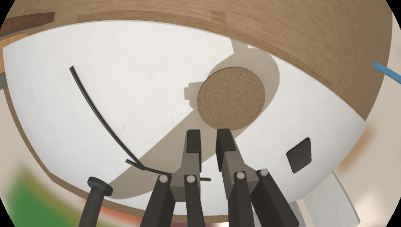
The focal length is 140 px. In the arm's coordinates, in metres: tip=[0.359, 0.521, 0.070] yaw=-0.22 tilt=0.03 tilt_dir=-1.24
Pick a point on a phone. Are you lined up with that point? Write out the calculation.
Phone: pixel (300, 155)
Where the gripper would land: (202, 103)
Offset right in the picture ~ 0.243 m
Offset up in the picture ~ -0.143 m
Picture right, in the arm's axes = (cos(yaw), sin(yaw)) = (cos(-0.22), sin(-0.22)) = (0.976, -0.218)
Picture up, in the arm's axes = (-sin(yaw), cos(yaw)) = (0.218, 0.976)
Move = offset right * picture right + offset up * picture up = 0.243 * (0.976, -0.218) + (-0.143) * (0.218, 0.976) = (0.206, -0.193) m
New position = tip + move = (0.359, 0.521) + (0.206, -0.193) = (0.565, 0.328) m
Distance to move = sqrt(0.206**2 + (-0.193)**2) = 0.282 m
Lined up (within 0.02 m)? 0.282 >= 0.02, so no
